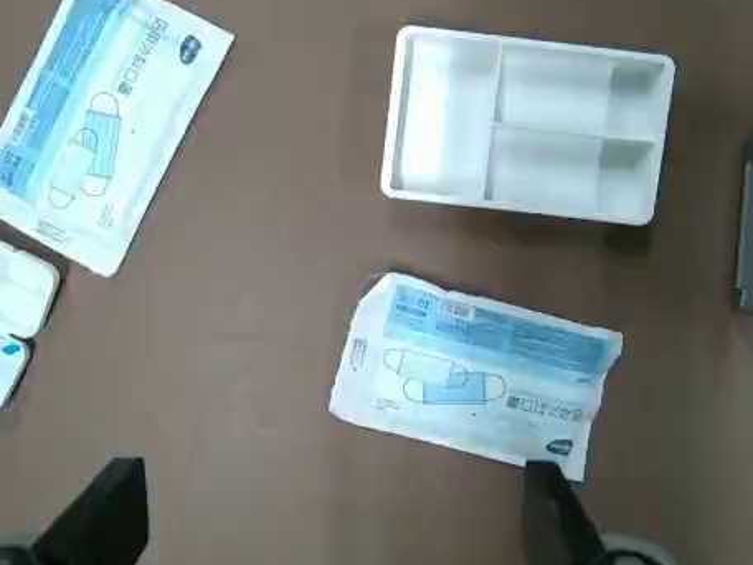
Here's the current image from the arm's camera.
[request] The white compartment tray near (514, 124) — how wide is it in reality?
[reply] 5.7 in
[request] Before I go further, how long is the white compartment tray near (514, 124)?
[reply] 9.3 in
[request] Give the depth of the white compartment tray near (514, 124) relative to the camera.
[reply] 22.2 in
